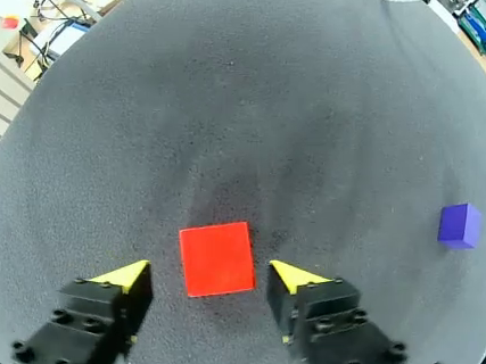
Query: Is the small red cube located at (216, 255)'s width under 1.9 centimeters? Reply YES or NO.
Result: NO
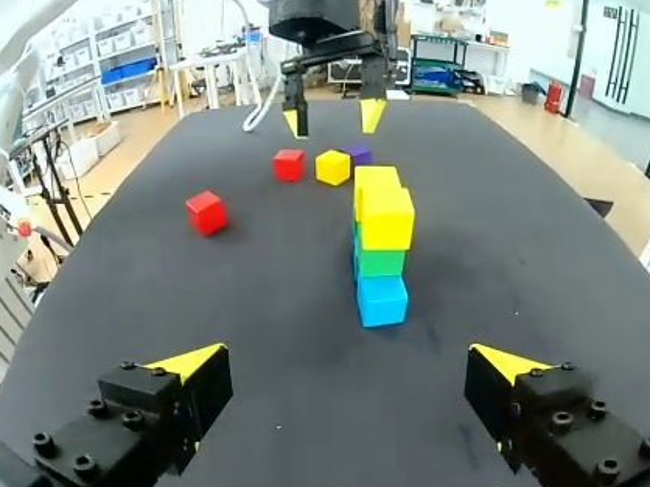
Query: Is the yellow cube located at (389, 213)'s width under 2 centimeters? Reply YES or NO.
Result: NO
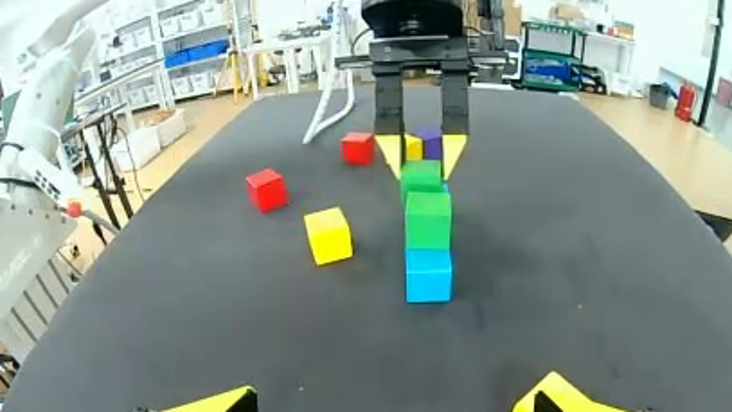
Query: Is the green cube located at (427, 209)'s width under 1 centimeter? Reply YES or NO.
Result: NO
